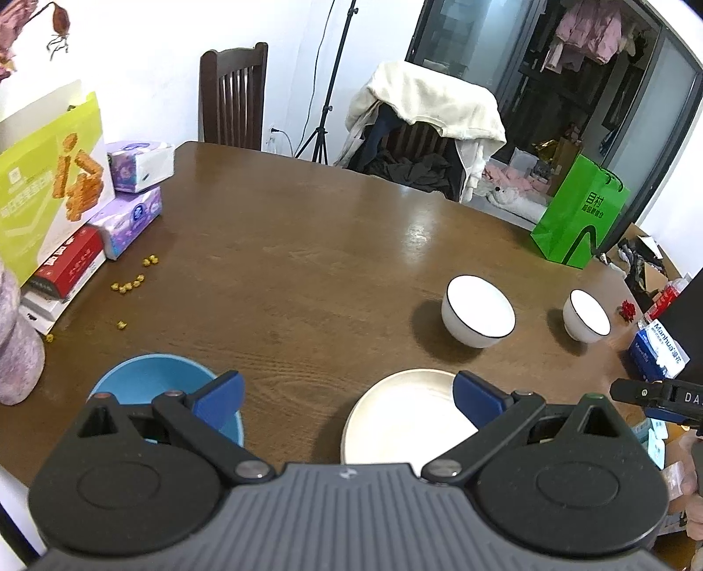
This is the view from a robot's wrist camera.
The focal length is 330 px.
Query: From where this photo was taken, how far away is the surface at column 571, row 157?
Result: approx. 3086 mm
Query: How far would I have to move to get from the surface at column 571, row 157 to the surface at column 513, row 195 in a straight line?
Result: approx. 1495 mm
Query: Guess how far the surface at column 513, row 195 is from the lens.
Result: approx. 2653 mm
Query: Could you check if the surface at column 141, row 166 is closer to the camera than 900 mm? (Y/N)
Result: Y
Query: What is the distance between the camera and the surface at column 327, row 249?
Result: approx. 532 mm
